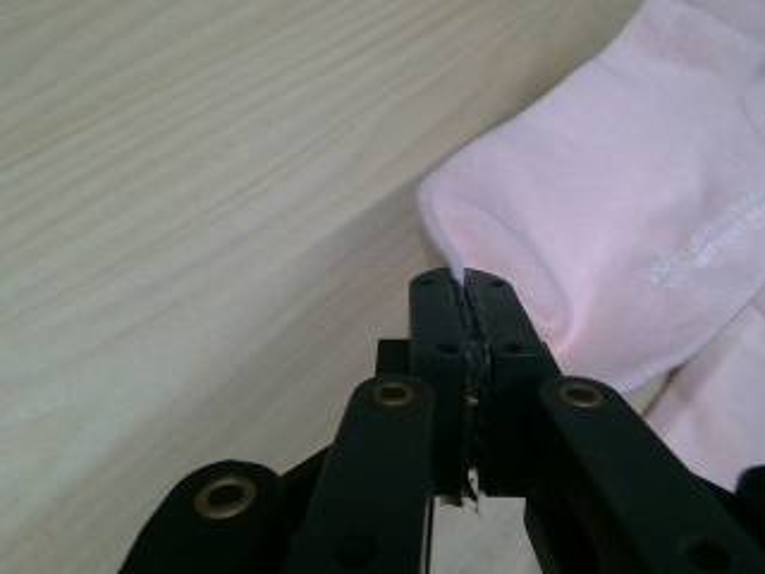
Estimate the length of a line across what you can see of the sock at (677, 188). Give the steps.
Physical size ≈ 7.9 cm
Endpoints: (582, 68), (758, 289)
Apparent size = √((758 − 582)² + (289 − 68)²) = 283 px
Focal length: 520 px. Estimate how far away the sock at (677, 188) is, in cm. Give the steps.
Distance from the camera = focal length × physical size ÷ apparent size = 520 × 7.9 ÷ 283 = 14.5 cm
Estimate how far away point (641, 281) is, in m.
0.132
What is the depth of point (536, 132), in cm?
14.1
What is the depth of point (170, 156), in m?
0.179
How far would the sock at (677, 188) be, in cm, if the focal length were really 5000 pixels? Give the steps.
Distance from the camera = focal length × physical size ÷ apparent size = 5000 × 7.9 ÷ 283 = 139.6 cm
